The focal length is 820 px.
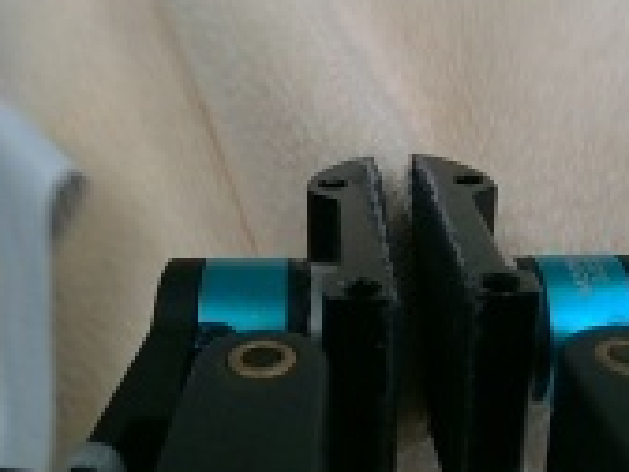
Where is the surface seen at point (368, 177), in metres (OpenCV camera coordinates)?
(0.007, -0.007, 0.104)

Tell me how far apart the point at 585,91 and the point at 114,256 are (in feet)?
0.291

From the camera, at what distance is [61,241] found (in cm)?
11.8

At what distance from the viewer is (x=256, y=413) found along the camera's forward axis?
0.206 feet

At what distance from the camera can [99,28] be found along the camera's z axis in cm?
16.8

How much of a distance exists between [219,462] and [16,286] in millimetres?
73

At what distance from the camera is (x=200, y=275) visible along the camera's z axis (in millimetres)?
87

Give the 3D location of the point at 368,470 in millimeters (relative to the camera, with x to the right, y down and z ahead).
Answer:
(5, 23, 82)

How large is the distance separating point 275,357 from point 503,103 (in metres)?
0.094

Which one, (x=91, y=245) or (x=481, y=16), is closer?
(x=91, y=245)

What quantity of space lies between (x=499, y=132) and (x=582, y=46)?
0.028 metres

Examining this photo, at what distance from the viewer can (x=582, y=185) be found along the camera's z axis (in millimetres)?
136

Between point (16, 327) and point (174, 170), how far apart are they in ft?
0.134

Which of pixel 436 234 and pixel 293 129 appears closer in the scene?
pixel 436 234

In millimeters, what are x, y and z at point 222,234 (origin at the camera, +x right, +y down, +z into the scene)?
(-15, 0, 135)

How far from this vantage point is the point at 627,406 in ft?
0.207

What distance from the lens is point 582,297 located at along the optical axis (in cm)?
8.0

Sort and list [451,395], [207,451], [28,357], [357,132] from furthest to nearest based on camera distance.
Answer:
[357,132] → [28,357] → [451,395] → [207,451]

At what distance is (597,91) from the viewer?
147 millimetres

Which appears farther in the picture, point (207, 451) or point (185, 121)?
point (185, 121)

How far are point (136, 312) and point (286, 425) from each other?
6.1cm

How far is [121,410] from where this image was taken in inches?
2.85

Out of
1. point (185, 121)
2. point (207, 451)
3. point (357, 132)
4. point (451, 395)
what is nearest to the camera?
point (207, 451)
